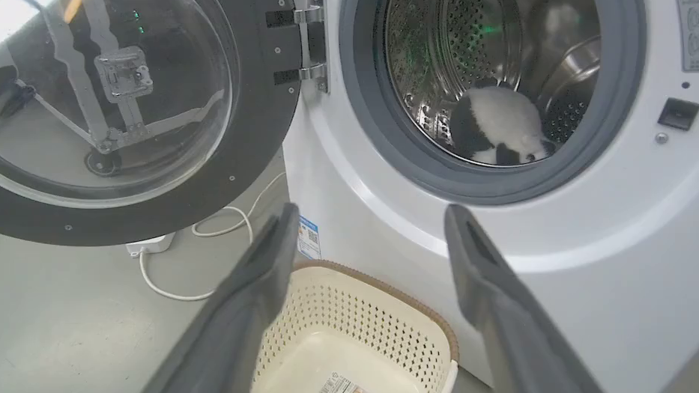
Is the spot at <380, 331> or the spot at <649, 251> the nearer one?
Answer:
the spot at <649, 251>
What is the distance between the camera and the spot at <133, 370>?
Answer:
roughly 62.4 centimeters
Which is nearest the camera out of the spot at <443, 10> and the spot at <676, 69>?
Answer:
the spot at <676, 69>
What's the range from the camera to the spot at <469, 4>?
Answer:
roughly 66.8 centimeters
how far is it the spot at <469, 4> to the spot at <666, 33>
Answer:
roughly 48.2 centimeters
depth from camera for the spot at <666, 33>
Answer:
roughly 25.0 centimeters
